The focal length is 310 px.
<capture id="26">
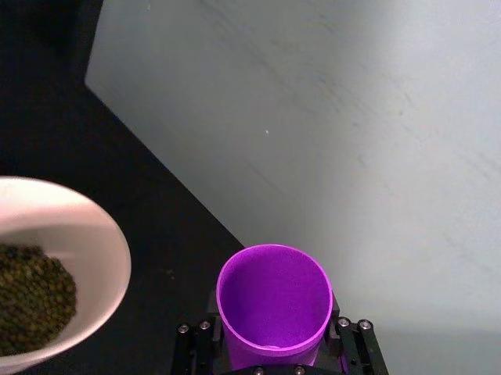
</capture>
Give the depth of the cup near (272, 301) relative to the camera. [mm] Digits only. 166
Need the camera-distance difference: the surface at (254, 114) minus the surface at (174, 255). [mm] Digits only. 325
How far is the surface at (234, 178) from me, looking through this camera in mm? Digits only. 762
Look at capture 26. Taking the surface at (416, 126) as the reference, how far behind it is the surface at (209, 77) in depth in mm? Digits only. 142
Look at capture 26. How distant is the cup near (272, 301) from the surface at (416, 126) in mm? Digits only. 527
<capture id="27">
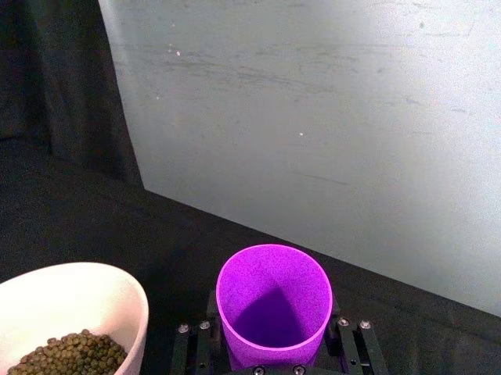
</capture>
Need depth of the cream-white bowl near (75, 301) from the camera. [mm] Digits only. 248
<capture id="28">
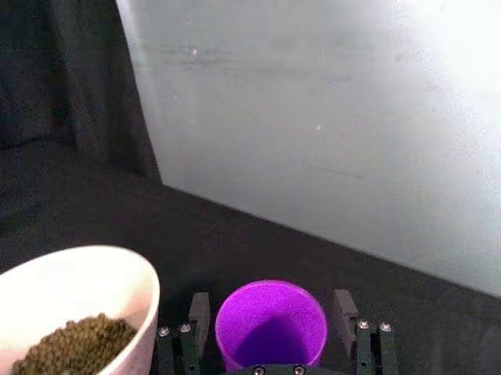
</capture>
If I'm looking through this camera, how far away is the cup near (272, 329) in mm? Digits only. 211
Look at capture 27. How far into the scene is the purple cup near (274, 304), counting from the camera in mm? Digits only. 167
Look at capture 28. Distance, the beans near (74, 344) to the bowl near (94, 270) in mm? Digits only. 58
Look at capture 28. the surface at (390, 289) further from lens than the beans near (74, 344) Yes.
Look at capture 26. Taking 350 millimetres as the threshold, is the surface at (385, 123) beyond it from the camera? Yes.
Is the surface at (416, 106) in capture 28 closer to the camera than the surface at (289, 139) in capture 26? Yes.
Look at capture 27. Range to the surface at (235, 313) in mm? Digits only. 163
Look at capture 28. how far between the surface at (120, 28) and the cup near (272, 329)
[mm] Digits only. 765
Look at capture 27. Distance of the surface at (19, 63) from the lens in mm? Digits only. 670
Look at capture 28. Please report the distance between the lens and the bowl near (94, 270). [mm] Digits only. 251
